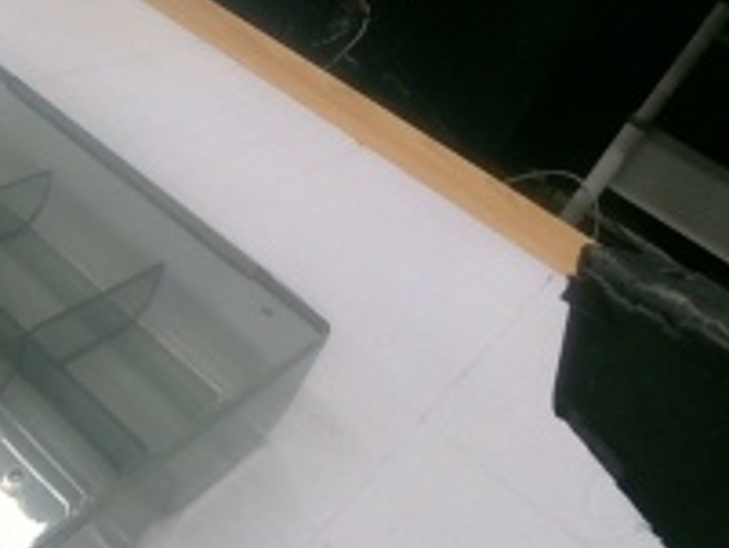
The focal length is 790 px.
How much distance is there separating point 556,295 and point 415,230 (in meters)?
0.07

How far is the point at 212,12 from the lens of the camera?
55.5 cm

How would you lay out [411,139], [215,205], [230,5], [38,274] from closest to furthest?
[38,274]
[215,205]
[411,139]
[230,5]

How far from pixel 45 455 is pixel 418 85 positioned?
1.87m

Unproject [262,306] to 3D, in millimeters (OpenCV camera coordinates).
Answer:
(-31, 10, 241)

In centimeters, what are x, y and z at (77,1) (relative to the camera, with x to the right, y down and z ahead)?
(-17.0, -16.3, 44.6)

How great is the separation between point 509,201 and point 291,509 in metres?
0.30

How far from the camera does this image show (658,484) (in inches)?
3.52

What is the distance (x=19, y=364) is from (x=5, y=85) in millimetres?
112

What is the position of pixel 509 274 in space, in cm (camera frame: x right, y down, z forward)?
(6.6, 0.0, 39.6)

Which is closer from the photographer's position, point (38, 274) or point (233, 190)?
point (38, 274)

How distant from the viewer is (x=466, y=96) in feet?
6.04

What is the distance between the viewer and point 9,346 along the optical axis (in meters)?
0.22

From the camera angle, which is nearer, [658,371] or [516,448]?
[658,371]

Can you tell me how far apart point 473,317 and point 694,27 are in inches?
53.05

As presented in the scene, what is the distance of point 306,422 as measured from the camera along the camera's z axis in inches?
10.55

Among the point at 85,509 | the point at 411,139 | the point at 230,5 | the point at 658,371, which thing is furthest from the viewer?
the point at 230,5

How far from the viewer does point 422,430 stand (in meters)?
0.29

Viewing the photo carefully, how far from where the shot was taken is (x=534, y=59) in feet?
5.43

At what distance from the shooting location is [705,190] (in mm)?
1617

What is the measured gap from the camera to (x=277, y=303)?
23.7 cm

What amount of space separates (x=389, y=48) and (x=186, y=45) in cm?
169.2

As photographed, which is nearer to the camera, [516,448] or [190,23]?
[516,448]
